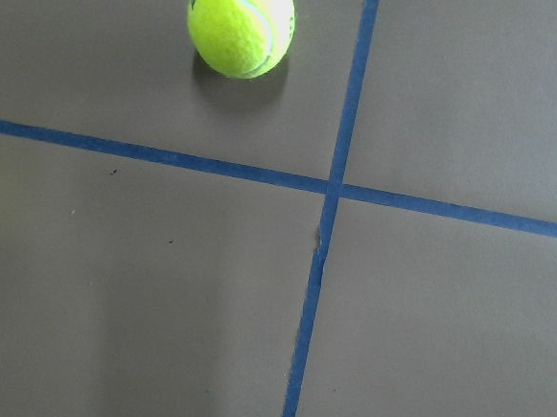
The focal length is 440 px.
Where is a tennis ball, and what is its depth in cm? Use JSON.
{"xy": [241, 35], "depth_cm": 25.8}
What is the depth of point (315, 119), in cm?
32.0
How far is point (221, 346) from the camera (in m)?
0.333
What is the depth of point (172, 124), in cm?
32.2
